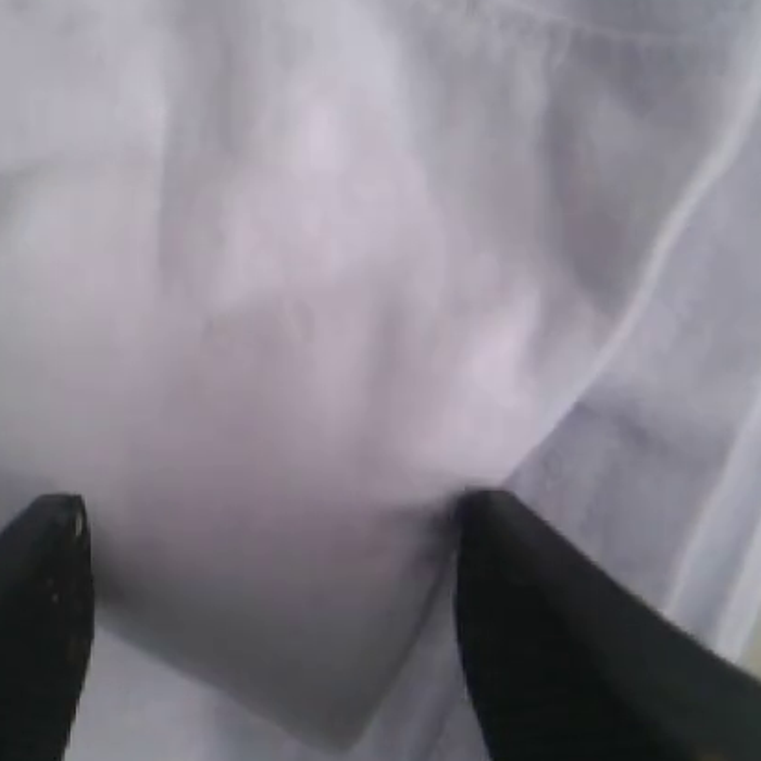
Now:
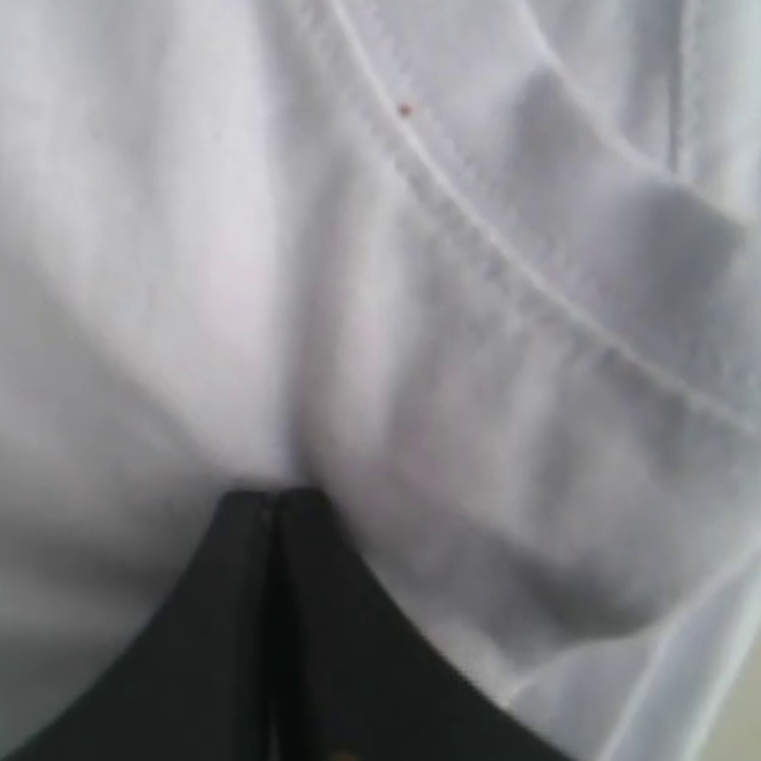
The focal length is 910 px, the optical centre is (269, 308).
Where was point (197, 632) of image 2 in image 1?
on the gripper
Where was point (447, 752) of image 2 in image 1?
on the gripper
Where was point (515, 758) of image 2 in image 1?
on the gripper
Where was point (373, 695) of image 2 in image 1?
on the gripper
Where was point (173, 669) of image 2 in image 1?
on the gripper
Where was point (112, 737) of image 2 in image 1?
on the gripper
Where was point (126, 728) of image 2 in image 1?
on the gripper
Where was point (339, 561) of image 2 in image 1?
on the gripper
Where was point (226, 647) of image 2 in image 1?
on the gripper
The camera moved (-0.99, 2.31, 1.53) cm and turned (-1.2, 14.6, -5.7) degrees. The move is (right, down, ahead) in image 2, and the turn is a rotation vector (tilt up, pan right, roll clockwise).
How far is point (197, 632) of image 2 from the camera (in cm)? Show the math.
Match in image 1: it moves with the camera, so can't triangulate
Depth by eye ≈ 8.3 cm
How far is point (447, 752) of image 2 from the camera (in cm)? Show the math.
Match in image 1: it moves with the camera, so can't triangulate
Depth by eye ≈ 6.4 cm
